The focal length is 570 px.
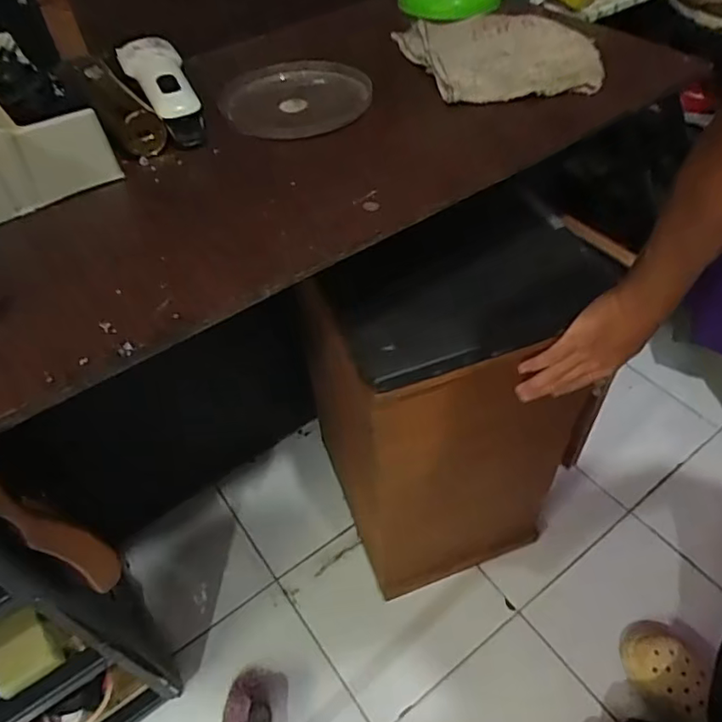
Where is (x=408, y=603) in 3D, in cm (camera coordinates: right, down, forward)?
(8.0, 41.3, 97.2)

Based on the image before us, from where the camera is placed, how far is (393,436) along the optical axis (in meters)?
0.672

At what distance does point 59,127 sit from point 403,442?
0.461 meters

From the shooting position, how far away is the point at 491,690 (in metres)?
0.895

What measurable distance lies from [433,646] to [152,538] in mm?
553

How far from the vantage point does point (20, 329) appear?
0.335 m

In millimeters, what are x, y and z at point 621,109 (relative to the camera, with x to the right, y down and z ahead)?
(216, -208, 474)

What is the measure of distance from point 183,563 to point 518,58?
961mm

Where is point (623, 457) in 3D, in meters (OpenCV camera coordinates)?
(0.513, 0.189, 1.118)

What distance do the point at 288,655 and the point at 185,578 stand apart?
24.1 cm

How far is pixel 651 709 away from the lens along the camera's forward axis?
2.818 ft

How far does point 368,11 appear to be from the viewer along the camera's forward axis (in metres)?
0.717

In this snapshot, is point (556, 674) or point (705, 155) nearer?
point (705, 155)

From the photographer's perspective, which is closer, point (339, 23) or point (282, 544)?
point (339, 23)

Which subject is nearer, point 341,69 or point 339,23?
point 341,69

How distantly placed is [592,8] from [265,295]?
2.132ft

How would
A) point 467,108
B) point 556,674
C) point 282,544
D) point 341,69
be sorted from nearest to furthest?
1. point 467,108
2. point 341,69
3. point 556,674
4. point 282,544

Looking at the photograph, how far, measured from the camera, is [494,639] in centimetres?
93.7

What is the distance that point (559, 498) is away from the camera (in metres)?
1.068

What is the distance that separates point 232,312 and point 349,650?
776 millimetres

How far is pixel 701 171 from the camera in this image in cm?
37.4

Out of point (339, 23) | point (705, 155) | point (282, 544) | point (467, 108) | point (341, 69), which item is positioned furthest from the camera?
point (282, 544)

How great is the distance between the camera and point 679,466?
1.111 metres
